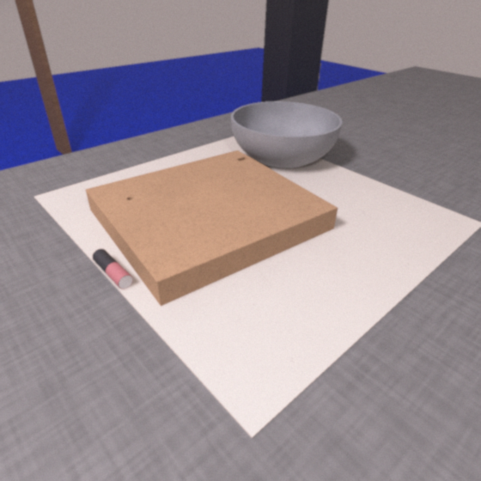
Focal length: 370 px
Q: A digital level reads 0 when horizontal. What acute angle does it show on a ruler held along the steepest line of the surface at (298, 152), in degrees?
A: 72
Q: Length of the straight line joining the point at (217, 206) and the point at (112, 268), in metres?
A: 0.123
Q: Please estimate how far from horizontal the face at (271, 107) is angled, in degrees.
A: 86
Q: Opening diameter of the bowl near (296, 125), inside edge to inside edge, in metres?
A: 0.150
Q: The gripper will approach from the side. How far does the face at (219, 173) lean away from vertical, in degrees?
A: 90
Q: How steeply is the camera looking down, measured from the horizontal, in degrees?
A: 36
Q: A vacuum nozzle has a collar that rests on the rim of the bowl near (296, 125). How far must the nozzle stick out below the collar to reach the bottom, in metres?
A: 0.055
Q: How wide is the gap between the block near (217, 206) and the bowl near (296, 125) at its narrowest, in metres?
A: 0.010
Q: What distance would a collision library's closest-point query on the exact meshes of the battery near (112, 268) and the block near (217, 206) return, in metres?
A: 0.008
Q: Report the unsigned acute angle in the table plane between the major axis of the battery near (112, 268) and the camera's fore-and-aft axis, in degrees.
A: 43
